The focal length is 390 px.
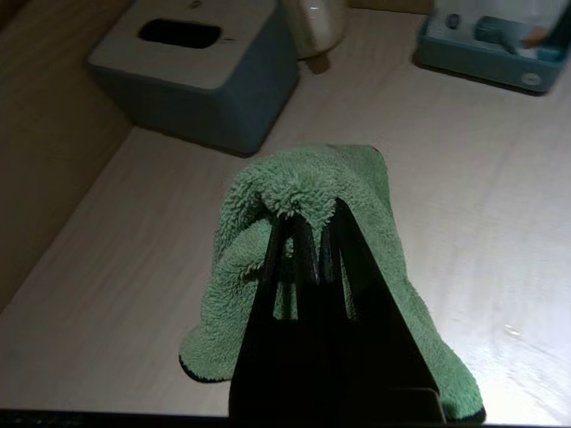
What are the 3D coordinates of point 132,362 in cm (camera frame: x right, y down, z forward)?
(-12.5, 12.2, 31.0)

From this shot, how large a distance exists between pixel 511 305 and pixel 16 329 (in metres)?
0.41

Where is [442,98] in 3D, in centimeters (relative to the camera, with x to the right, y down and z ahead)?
(14.3, -10.5, 35.3)

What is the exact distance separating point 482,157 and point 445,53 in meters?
0.10

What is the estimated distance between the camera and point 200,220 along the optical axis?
354 mm

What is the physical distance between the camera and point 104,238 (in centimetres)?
37.3

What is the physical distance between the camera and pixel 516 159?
0.31 meters

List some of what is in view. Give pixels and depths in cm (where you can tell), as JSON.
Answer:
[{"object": "grey tissue box", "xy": [193, 66], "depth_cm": 31.3}, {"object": "cloth", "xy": [307, 183]}]

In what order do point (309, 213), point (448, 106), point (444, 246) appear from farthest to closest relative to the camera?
point (448, 106)
point (444, 246)
point (309, 213)

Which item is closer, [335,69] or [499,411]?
[499,411]

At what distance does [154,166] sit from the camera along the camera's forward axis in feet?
1.30

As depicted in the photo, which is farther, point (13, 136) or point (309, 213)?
point (13, 136)

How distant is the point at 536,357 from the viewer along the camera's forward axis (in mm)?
248

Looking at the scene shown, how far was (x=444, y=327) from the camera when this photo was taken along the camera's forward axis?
0.882 ft

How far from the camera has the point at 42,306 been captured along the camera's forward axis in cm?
35.2

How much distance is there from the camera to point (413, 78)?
37.1 centimetres

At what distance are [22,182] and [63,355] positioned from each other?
0.16 metres

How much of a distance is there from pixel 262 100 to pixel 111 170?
0.19 meters
